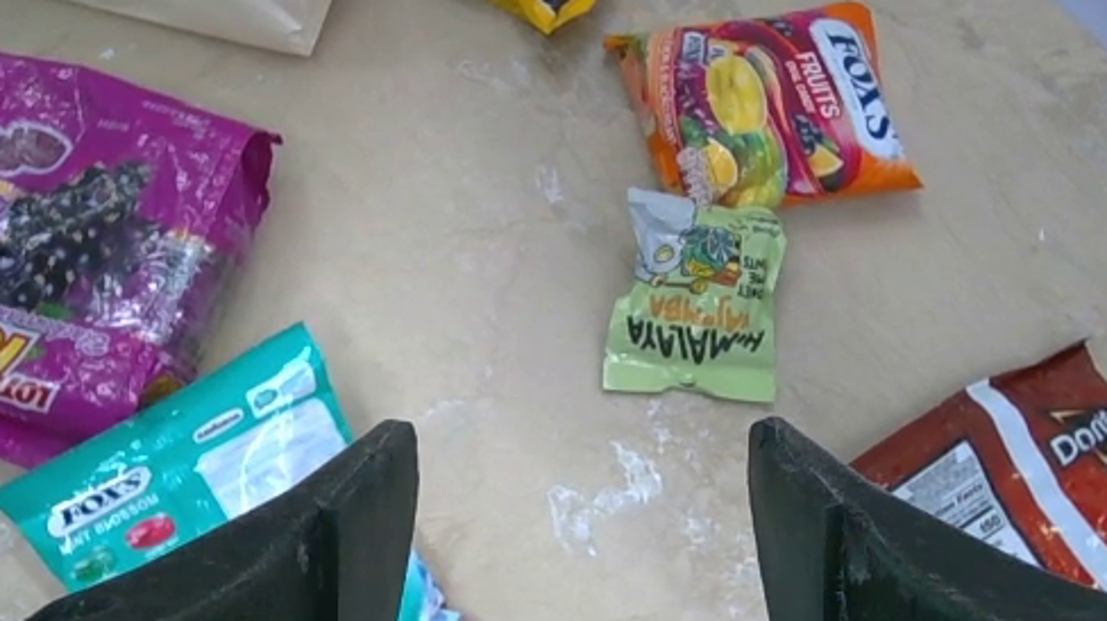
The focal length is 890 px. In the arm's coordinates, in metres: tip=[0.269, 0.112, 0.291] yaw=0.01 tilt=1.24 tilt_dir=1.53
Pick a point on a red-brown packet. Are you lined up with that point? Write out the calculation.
Red-brown packet: pixel (1031, 458)
Spot straight below the gripper: (504, 576)
Offset right in the picture ≈ 0.263 m
Offset up in the picture ≈ 0.057 m
Picture right, in the arm's axes = (cos(yaw), sin(yaw)) = (cos(0.01), sin(0.01)) = (1.000, 0.010)
Picture up, in the arm's axes = (-sin(yaw), cos(yaw)) = (-0.010, 1.000)
Move = offset right × picture right + offset up × picture up = 0.263 × (1.000, 0.010) + 0.057 × (-0.010, 1.000) = (0.262, 0.060) m
New position = tip + move = (0.269, 0.112) + (0.262, 0.060) = (0.531, 0.172) m
Length of the move = √(0.262² + 0.060²) = 0.269 m
Lined up (within 0.02 m)? 0.269 ≥ 0.02, so no
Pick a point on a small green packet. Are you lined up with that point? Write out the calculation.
Small green packet: pixel (693, 327)
Spot straight below the gripper: (504, 576)
Offset right in the picture ≈ 0.089 m
Offset up in the picture ≈ 0.120 m
Picture right, in the arm's axes = (cos(yaw), sin(yaw)) = (cos(0.01), sin(0.01)) = (1.000, 0.010)
Picture up, in the arm's axes = (-sin(yaw), cos(yaw)) = (-0.010, 1.000)
Move = offset right × picture right + offset up × picture up = 0.089 × (1.000, 0.010) + 0.120 × (-0.010, 1.000) = (0.088, 0.121) m
New position = tip + move = (0.269, 0.112) + (0.088, 0.121) = (0.357, 0.233) m
Length of the move = √(0.088² + 0.121²) = 0.150 m
Lined up (within 0.02 m)? 0.150 ≥ 0.02, so no
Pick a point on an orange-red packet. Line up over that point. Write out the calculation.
Orange-red packet: pixel (763, 112)
Spot straight below the gripper: (504, 576)
Offset right in the picture ≈ 0.126 m
Offset up in the picture ≈ 0.234 m
Picture right, in the arm's axes = (cos(yaw), sin(yaw)) = (cos(0.01), sin(0.01)) = (1.000, 0.010)
Picture up, in the arm's axes = (-sin(yaw), cos(yaw)) = (-0.010, 1.000)
Move = offset right × picture right + offset up × picture up = 0.126 × (1.000, 0.010) + 0.234 × (-0.010, 1.000) = (0.124, 0.235) m
New position = tip + move = (0.269, 0.112) + (0.124, 0.235) = (0.393, 0.347) m
Length of the move = √(0.124² + 0.235²) = 0.266 m
Lined up already (within 0.02 m)? 0.266 ≥ 0.02, so no
